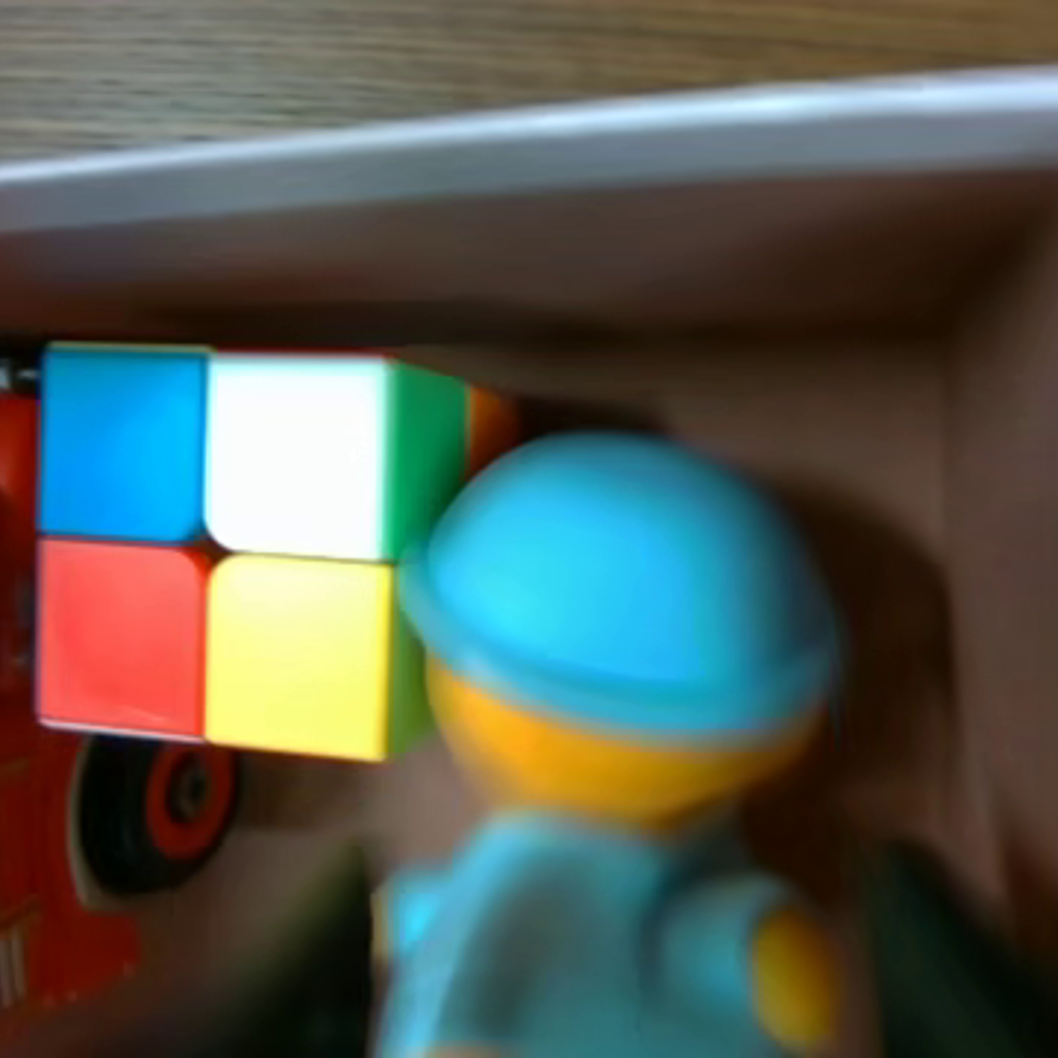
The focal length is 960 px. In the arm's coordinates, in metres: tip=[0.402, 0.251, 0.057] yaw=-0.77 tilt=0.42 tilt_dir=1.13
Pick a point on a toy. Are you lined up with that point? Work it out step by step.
Toy: at (618, 606)
Where the gripper would land: (629, 876)
Error right in the picture ≈ -0.002 m
Error up in the picture ≈ 0.025 m
Picture right, in the arm's axes = (cos(yaw), sin(yaw)) = (cos(-0.77), sin(-0.77)) = (0.718, -0.696)
Picture up, in the arm's axes = (-sin(yaw), cos(yaw)) = (0.696, 0.718)
Move = error right * picture right + error up * picture up = -0.002 * (0.718, -0.696) + 0.025 * (0.696, 0.718) = (0.016, 0.019) m
Target = tip + move = (0.402, 0.251) + (0.016, 0.019) = (0.418, 0.270) m
Distance to move = sqrt(0.016^2 + 0.019^2) = 0.025 m
Lined up (within 0.02 m)? 0.025 >= 0.02, so no
